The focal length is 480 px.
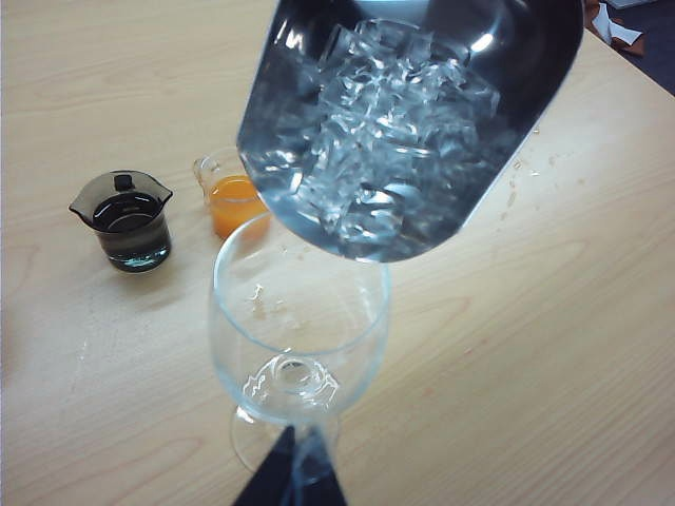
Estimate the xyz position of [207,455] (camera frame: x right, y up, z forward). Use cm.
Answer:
(-9.2, -13.3, 31.8)

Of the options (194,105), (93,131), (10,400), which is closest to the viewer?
(10,400)

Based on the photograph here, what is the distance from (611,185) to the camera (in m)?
0.53

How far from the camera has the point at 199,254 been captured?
1.322ft

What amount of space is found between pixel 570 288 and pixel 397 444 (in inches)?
8.70

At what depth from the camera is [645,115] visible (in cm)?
60.9

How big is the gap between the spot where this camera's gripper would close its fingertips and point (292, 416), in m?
0.26

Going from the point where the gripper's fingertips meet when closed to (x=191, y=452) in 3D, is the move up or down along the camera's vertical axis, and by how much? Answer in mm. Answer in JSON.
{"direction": "down", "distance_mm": 93}

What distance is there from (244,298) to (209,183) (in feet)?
0.32

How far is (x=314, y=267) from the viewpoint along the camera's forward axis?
0.41 meters

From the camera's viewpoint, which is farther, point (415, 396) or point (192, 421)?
point (415, 396)

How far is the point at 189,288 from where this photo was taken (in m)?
0.38

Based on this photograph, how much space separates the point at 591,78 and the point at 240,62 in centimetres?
45.4

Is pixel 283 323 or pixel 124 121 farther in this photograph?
pixel 124 121

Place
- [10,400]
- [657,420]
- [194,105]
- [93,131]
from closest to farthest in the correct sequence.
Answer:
[10,400] < [657,420] < [93,131] < [194,105]

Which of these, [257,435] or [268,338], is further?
[268,338]

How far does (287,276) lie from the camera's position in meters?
0.40

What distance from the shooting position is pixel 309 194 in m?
0.18

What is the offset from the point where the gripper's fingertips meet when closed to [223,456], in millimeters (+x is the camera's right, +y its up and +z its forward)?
(-73, -97, 224)

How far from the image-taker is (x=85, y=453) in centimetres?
30.8

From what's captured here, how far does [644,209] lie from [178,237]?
473 millimetres

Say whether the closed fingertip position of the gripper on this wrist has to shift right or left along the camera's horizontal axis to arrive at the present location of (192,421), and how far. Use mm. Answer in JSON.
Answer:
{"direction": "left", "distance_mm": 96}

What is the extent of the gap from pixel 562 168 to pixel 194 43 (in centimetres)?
44.2

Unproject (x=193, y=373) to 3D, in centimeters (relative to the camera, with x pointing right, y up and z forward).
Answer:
(-11.0, -8.6, 34.7)

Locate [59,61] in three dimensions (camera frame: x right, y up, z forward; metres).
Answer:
(-0.305, 0.205, 0.511)

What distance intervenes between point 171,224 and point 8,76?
10.13 inches

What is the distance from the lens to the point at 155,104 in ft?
1.62
